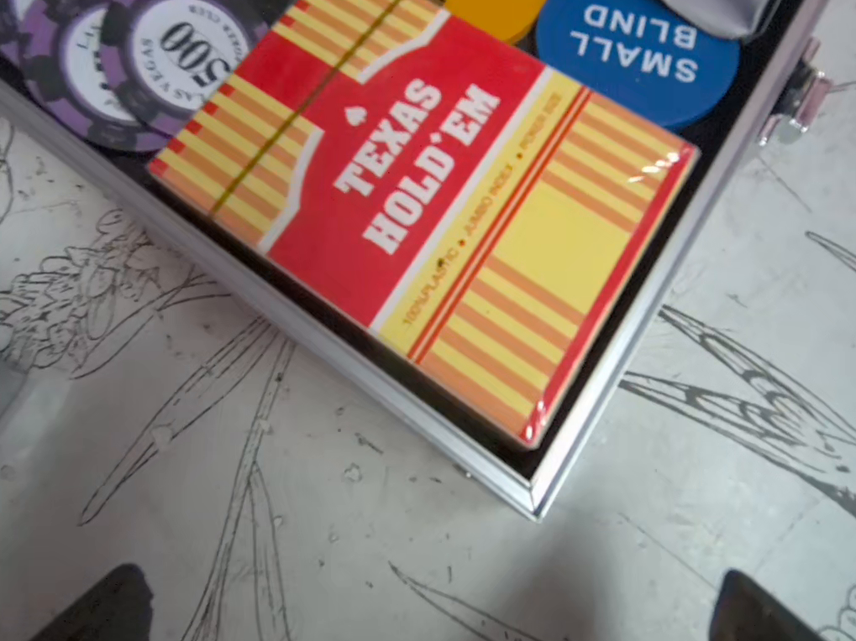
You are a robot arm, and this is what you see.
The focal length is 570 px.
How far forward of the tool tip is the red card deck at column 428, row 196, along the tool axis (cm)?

4.3 cm

